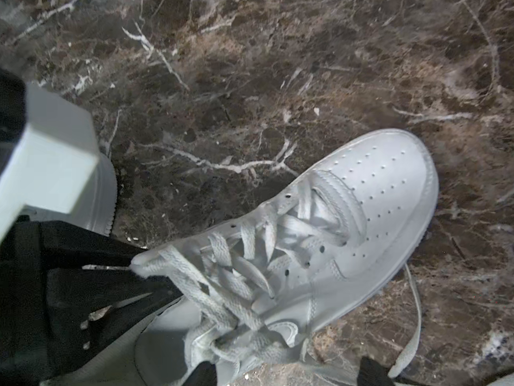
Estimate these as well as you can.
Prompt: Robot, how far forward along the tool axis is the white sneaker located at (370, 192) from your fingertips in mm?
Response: 99 mm

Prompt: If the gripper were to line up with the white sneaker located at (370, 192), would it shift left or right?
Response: right

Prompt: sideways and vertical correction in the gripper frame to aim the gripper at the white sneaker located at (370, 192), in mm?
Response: 55 mm right, then 27 mm up

